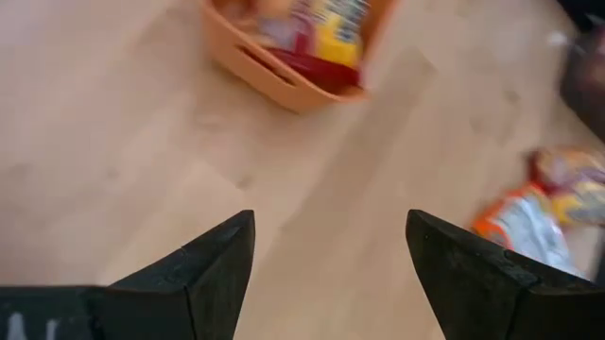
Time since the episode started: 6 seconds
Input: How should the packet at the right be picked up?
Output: Pinch it gently with the fingers so the soft packaging isn't crushed.
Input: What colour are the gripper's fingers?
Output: The gripper's fingers are black.
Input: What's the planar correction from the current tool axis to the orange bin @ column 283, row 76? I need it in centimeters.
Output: Left by 2.6cm and up by 4.5cm
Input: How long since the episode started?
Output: 6 seconds.
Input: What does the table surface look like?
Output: Pale, wood-like, with faint blotches.
